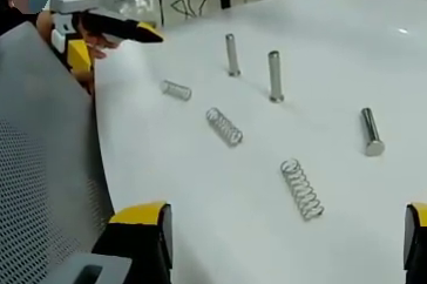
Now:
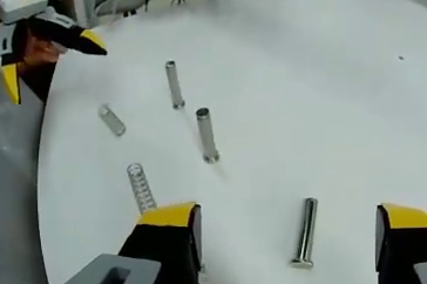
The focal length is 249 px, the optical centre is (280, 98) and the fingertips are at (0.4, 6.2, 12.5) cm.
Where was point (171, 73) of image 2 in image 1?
[231, 43]
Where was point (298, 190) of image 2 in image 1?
[353, 109]
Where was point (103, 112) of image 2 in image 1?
[165, 86]
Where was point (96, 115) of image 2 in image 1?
[158, 90]
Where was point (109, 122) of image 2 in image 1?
[173, 92]
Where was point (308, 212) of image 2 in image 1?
[367, 115]
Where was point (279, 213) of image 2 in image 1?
[344, 122]
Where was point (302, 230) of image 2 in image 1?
[368, 126]
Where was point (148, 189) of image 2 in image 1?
[230, 125]
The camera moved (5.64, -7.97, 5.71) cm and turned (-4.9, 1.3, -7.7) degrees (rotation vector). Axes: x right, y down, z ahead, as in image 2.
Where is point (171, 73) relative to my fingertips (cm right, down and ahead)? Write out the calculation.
In image 1: (231, 43)
Lens distortion: too large to triangulate
Depth by eye ≈ 24.7 cm
Right of the camera ≈ -11.5 cm
Down from the camera ≈ -2.7 cm
Offset = (right, down, depth) - fingertips = (-11.5, -2.7, 24.7) - (0.4, 6.2, 12.5) = (-11.9, -8.9, 12.2) cm
Between the fingers? no
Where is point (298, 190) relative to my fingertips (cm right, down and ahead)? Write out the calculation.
In image 1: (353, 109)
Lens distortion: small
Corrected for the turn = (353, 109) rotated by (4.9, -1.3, 7.7) degrees = (346, 97)
Parallax in y = 97 - 190 = -93 px
Pixels from centre = 97 - 98 = -1 px
Depth = (focal length * move down - pixels from centre * move ahead) / parallax = (249 * (-7.97) - (-1) * 5.71) / (-93) = (-1984.53 - (-5.71)) / (-93) = -1978.82 / (-93) = 21.3 cm
Right of the camera ≈ 1.6 cm
Down from the camera ≈ 8.2 cm
Offset = (right, down, depth) - fingertips = (1.6, 8.2, 21.3) - (0.4, 6.2, 12.5) = (1.2, 2.0, 8.8) cm
Between the fingers? no
